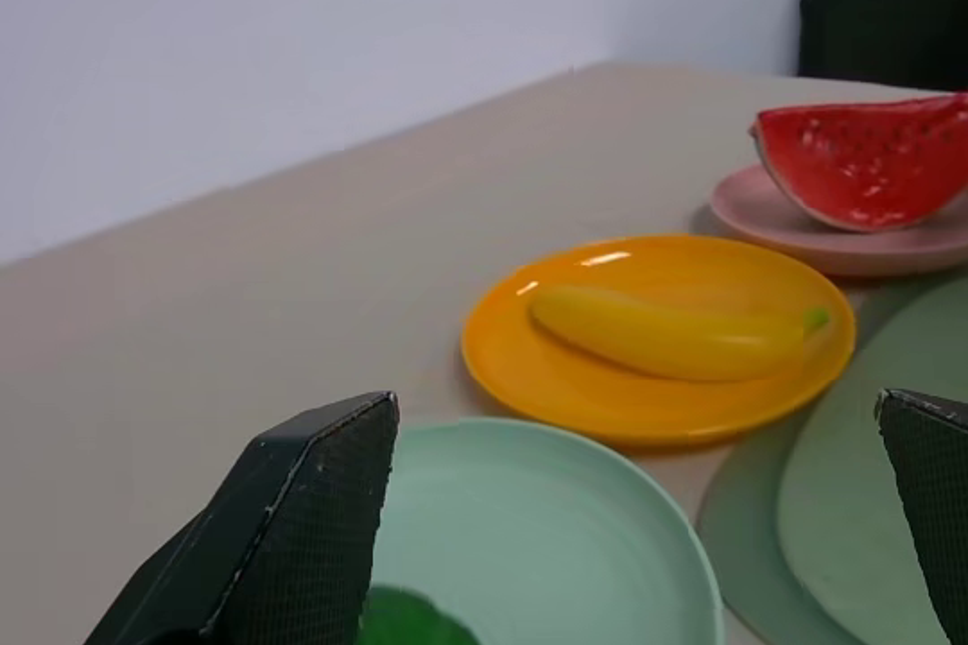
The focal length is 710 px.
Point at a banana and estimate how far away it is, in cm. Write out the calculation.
Pixel: (648, 337)
Opposite edges: (540, 325), (802, 349)
Size in the image = sqrt((802 - 540)**2 + (349 - 325)**2) = 263 px
Physical size ~ 13.2 cm
Distance from the camera = focal length * physical size / size in the image = 710 * 13.2 / 263 = 35.6 cm
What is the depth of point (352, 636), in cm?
8.1
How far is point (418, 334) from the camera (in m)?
0.394
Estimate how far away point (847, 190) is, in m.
0.443
